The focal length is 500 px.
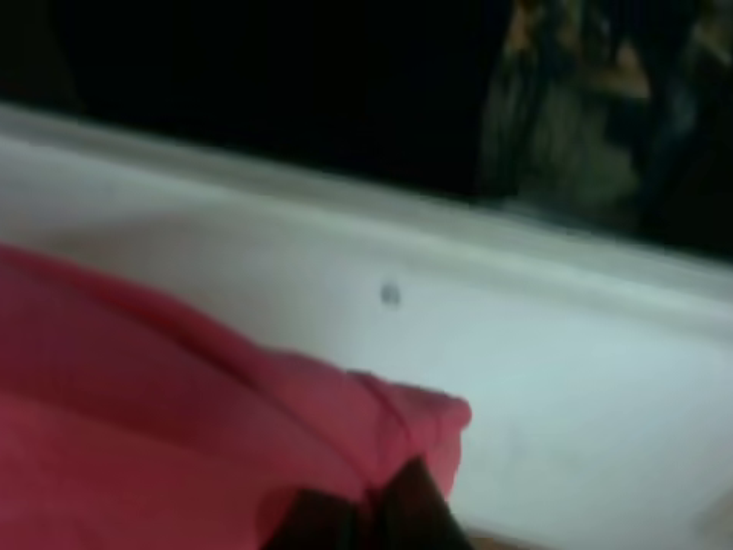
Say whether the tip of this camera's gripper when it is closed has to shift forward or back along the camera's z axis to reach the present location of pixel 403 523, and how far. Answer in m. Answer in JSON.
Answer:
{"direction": "back", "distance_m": 0.035}

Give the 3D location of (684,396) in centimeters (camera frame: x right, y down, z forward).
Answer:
(24.7, 9.4, 38.1)

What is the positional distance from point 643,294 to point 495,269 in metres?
0.104

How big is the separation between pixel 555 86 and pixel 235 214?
243 millimetres

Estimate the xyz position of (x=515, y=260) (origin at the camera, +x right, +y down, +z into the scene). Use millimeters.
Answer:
(107, -10, 355)

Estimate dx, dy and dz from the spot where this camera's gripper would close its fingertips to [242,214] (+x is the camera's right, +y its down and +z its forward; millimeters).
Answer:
(-94, -80, 279)

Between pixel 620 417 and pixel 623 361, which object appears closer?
pixel 623 361

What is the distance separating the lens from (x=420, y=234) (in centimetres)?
36.2

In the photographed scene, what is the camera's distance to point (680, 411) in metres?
0.392

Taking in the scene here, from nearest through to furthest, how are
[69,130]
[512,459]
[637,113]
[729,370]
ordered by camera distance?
[637,113], [729,370], [69,130], [512,459]

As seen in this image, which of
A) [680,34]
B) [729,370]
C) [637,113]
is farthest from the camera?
[729,370]

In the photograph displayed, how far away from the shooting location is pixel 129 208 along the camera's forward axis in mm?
390

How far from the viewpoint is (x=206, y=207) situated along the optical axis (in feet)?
1.238

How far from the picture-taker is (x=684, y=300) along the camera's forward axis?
1.125 feet

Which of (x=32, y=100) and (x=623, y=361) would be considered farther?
(x=32, y=100)

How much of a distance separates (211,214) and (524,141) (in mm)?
238

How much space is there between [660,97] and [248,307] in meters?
0.345

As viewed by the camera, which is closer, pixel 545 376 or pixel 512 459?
pixel 545 376

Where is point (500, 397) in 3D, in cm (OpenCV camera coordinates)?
(11.6, 10.7, 43.0)

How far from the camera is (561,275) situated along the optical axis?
1.154 feet

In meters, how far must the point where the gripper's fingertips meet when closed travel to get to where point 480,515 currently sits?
0.538

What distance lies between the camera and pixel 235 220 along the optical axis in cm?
37.6

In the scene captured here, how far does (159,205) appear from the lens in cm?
38.3

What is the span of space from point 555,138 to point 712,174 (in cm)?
10.8

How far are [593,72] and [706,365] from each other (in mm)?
225

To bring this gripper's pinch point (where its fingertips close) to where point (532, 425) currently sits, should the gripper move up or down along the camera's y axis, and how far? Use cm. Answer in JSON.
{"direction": "down", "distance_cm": 10.0}

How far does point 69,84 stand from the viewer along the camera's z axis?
0.404 m
